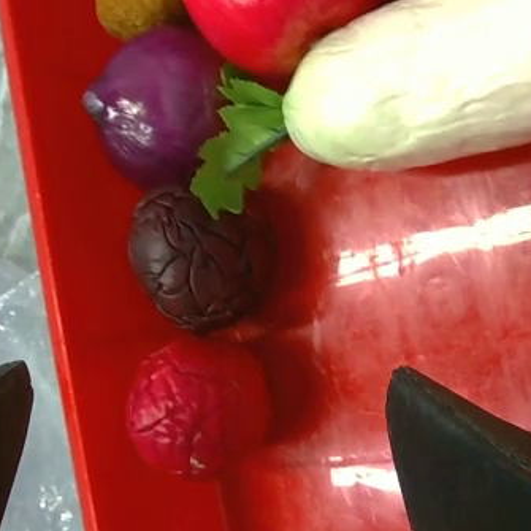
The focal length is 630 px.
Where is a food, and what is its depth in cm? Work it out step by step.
Position in the image: (195, 257)
Endpoints: (128, 238), (267, 289)
Size in the image = √((267 − 128)² + (289 − 238)²) = 148 px
Actual size ≈ 6.5 cm
Depth = focal length × actual size / size in the image = 630 × 6.5 / 148 = 27.7 cm
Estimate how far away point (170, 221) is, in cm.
26.1
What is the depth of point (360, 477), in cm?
27.1
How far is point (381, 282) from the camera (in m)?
0.26
